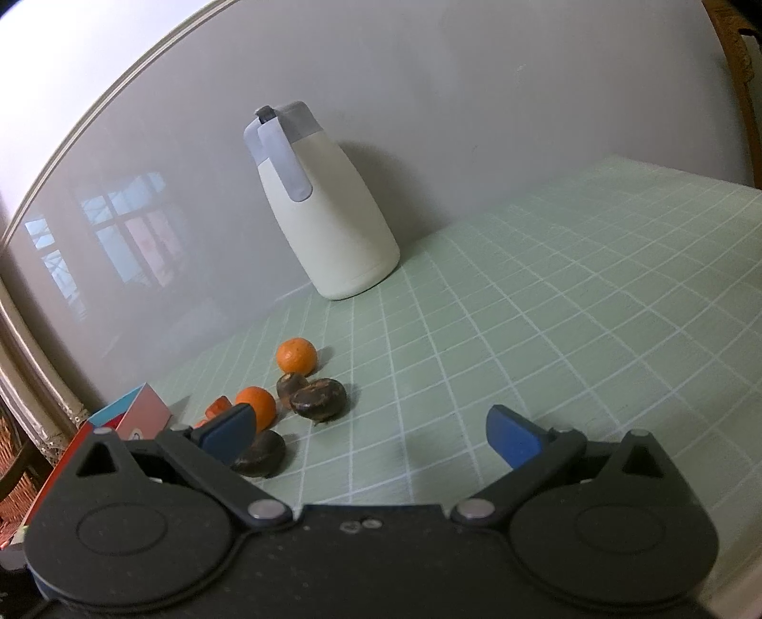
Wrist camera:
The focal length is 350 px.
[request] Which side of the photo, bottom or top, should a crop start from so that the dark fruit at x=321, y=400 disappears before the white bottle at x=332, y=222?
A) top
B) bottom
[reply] B) bottom
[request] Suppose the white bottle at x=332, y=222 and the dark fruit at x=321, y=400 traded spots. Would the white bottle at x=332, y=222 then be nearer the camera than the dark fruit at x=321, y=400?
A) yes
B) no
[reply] A) yes
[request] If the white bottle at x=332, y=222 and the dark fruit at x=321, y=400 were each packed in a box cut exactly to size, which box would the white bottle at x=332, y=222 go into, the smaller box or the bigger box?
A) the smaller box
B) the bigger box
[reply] B) the bigger box
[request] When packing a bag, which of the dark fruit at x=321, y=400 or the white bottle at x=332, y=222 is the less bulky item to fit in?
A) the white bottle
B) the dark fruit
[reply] B) the dark fruit
